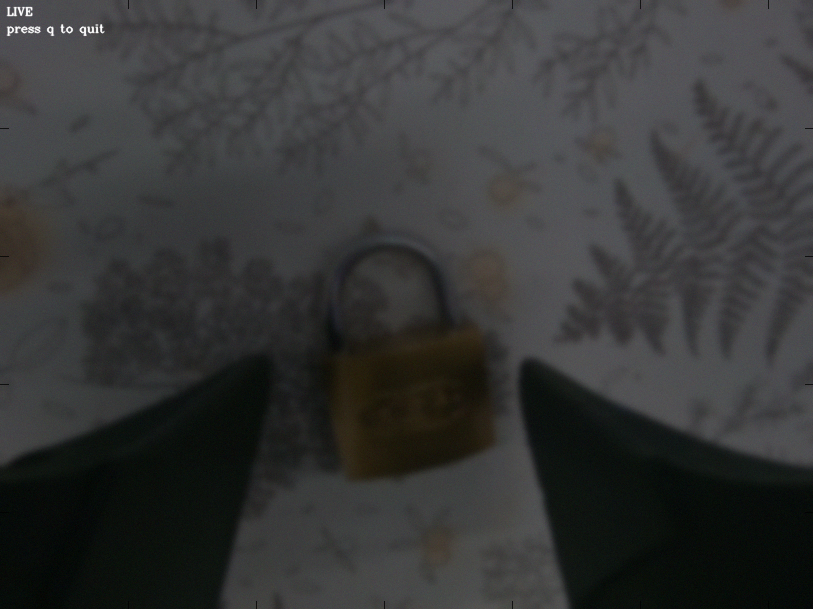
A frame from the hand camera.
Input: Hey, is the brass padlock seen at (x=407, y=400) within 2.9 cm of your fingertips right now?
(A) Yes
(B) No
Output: A
